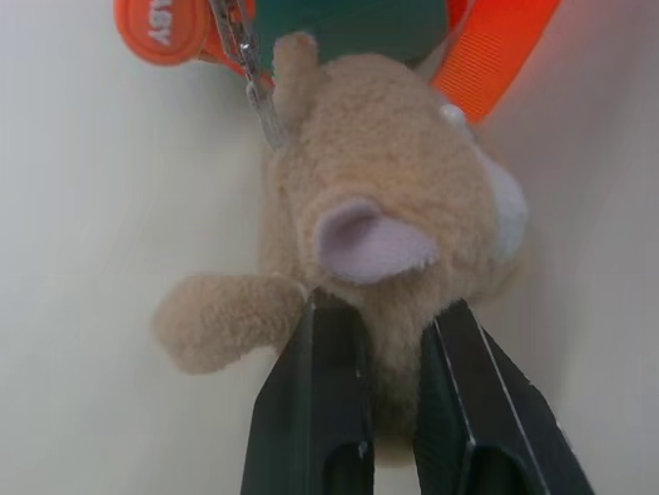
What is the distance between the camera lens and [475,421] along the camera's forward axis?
0.062 metres

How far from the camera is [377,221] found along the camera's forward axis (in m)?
0.075

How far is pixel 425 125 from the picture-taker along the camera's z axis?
0.284 feet

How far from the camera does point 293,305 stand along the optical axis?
0.087 m

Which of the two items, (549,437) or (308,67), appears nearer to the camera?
(549,437)

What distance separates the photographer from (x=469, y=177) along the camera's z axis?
83mm

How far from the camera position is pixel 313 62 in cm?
9.7

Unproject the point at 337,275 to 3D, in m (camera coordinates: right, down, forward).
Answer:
(0.001, 0.004, 0.075)

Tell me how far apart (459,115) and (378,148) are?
0.063ft

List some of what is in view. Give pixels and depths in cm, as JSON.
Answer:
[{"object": "tan plush toy", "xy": [397, 204], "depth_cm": 7.7}]

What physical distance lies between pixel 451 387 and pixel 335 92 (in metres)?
0.056

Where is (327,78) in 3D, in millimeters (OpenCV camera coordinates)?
(0, -32, 95)

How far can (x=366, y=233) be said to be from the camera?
0.074m

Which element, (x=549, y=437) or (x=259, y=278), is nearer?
(x=549, y=437)

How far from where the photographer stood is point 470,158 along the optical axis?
0.282 feet

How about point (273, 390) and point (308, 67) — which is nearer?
point (273, 390)

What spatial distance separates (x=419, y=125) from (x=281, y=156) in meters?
0.025
